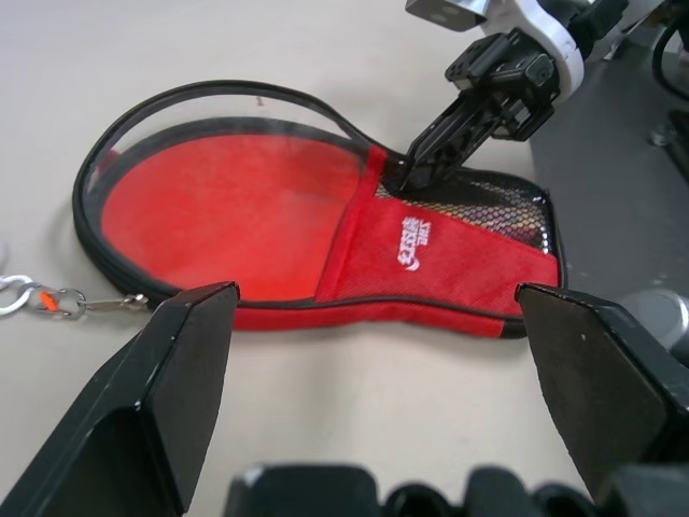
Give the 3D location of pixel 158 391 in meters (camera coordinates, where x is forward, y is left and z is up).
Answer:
(0.060, 0.028, -0.019)

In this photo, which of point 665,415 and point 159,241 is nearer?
point 665,415

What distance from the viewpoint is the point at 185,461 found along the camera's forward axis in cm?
6.8

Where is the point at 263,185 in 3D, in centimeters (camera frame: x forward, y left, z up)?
(26.1, 5.4, 4.5)

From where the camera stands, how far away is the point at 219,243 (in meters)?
0.225

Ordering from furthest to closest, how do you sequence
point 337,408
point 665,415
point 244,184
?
1. point 244,184
2. point 337,408
3. point 665,415

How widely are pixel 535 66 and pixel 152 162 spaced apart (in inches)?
8.79

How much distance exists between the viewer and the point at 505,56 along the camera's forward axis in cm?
22.5

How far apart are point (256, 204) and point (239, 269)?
0.051 meters

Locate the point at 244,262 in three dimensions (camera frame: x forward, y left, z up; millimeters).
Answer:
(220, 55, -2)

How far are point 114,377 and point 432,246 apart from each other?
193 millimetres

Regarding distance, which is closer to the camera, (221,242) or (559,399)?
(559,399)

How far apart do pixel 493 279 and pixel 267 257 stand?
0.119 metres

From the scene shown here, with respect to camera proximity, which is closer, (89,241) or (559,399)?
(559,399)

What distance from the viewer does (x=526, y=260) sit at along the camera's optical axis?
0.233m

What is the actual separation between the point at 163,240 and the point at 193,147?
83mm

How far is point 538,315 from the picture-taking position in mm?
95

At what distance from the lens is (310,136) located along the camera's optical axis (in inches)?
11.63

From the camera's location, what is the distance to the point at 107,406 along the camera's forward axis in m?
0.057

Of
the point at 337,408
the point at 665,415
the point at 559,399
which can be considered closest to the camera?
the point at 665,415

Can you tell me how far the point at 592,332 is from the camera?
0.240ft

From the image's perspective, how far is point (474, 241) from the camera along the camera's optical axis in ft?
0.780

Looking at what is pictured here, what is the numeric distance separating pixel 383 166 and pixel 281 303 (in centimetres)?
12.6
